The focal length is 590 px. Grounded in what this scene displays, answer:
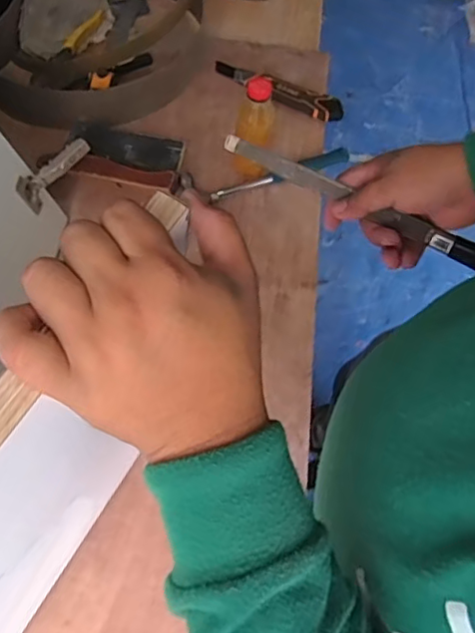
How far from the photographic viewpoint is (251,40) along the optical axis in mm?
1018

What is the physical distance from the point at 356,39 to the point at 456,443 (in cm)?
181.9

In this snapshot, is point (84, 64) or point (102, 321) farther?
point (84, 64)

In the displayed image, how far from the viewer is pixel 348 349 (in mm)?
1438

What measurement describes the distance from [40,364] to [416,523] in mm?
178

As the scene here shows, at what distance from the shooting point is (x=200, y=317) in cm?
26.3

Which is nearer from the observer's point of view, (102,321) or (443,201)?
(102,321)

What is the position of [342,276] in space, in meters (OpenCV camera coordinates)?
(0.266, -0.115, 1.523)

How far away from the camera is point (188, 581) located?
0.273 metres

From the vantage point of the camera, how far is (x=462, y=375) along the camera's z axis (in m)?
0.289

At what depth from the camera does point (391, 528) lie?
0.298 metres

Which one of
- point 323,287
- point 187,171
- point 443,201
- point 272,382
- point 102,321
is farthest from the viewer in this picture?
point 323,287

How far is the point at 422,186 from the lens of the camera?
462 millimetres

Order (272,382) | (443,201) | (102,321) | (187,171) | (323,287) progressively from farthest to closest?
1. (323,287)
2. (187,171)
3. (272,382)
4. (443,201)
5. (102,321)

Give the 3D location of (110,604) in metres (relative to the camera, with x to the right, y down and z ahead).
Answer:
(-0.133, 0.288, 0.663)

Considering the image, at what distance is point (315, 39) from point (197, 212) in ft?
2.769

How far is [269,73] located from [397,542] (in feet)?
2.690

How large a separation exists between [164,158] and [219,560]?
2.175 feet

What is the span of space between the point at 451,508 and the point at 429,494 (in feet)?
0.047

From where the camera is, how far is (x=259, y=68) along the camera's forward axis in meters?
0.935

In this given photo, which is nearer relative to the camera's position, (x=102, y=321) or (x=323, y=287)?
(x=102, y=321)

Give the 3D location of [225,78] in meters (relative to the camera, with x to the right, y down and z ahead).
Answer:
(-0.021, -0.396, 0.920)

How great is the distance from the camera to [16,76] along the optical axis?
2.916ft
